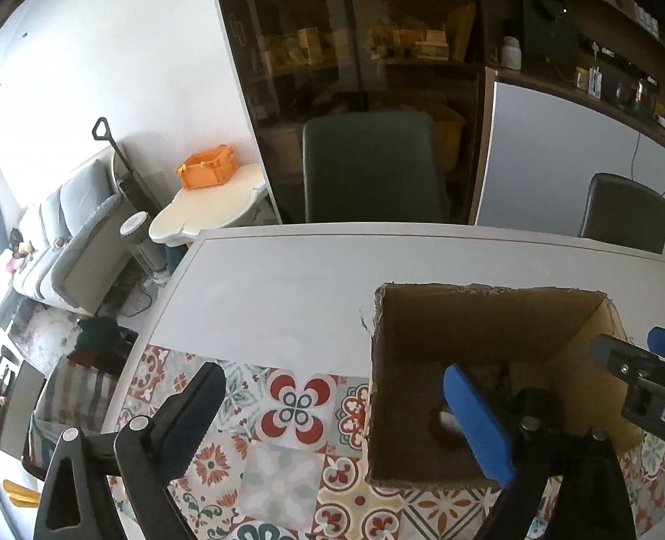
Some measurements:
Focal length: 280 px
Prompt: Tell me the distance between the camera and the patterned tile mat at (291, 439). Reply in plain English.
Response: It's about 27.8 cm away.

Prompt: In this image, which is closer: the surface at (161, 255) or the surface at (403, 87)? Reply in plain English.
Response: It's the surface at (403, 87).

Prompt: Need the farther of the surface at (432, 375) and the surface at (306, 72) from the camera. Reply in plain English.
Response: The surface at (306, 72) is further.

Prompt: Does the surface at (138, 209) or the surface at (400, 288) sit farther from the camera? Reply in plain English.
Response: The surface at (138, 209) is the farther one.

